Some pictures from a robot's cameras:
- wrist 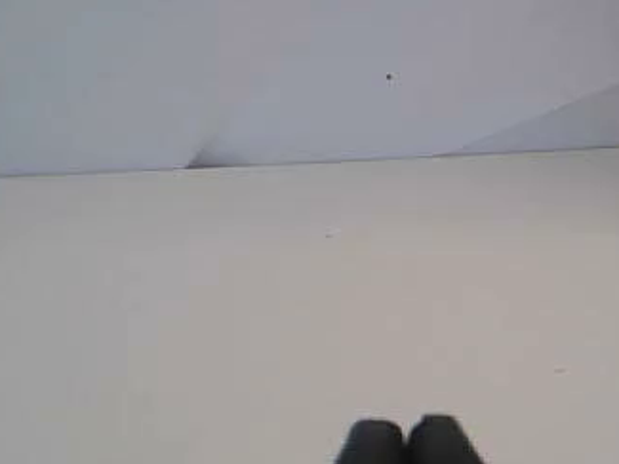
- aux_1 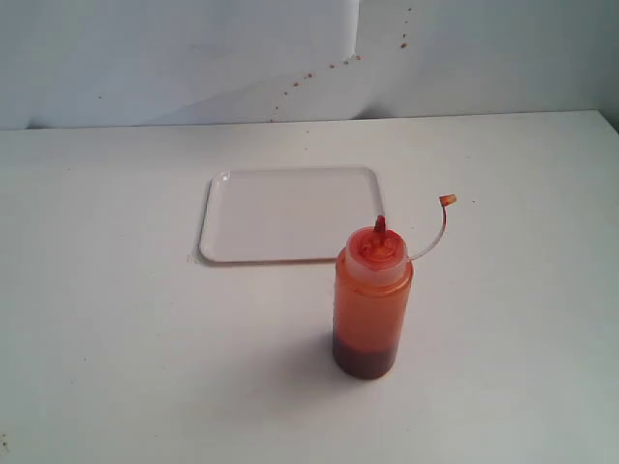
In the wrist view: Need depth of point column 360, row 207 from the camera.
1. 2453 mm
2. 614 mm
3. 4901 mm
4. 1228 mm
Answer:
2
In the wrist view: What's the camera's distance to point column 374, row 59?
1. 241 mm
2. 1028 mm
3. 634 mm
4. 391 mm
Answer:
3
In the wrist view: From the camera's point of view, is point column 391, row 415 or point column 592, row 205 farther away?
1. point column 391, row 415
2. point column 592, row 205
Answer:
2
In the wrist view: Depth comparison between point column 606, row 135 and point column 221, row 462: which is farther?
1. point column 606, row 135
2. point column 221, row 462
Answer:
1
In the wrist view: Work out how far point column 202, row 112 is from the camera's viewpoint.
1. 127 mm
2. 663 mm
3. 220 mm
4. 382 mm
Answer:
2
